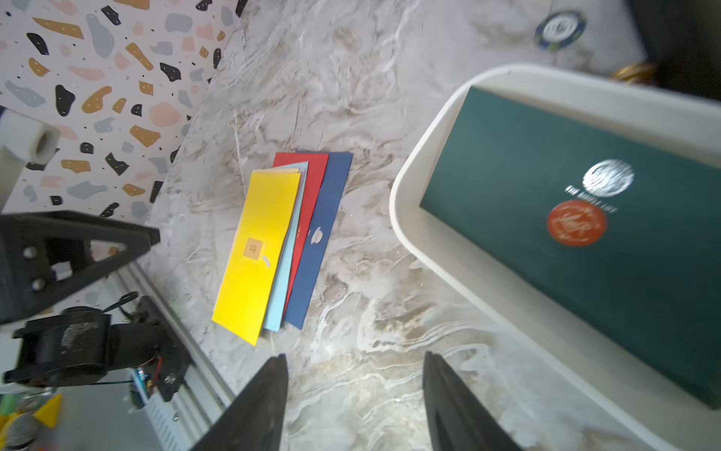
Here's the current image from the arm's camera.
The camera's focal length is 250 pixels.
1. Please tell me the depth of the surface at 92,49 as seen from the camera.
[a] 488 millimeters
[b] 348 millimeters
[a] 488 millimeters
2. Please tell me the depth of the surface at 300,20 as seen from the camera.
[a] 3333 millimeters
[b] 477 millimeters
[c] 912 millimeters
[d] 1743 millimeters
[b] 477 millimeters
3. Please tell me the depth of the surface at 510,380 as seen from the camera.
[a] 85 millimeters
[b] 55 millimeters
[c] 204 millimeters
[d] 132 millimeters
[c] 204 millimeters
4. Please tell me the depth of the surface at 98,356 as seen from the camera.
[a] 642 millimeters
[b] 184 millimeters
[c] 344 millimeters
[c] 344 millimeters
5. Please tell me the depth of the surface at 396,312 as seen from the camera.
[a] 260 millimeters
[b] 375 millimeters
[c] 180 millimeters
[a] 260 millimeters
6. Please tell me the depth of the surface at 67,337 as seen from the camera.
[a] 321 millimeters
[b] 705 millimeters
[a] 321 millimeters
